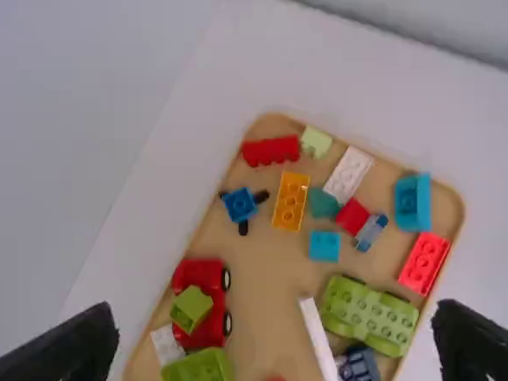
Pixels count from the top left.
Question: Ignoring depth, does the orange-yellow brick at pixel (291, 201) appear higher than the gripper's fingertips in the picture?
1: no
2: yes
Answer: 2

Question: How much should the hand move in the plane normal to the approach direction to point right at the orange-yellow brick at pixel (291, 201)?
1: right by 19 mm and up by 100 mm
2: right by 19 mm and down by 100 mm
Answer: 2

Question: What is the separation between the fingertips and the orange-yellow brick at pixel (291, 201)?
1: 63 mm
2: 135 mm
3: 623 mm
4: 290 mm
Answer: 4

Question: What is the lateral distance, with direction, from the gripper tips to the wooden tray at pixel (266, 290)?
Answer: Left by 9 mm.

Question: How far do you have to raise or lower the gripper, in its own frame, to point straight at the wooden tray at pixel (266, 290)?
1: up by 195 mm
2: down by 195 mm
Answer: 2

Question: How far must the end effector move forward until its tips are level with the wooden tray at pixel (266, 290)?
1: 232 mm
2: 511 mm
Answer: 1

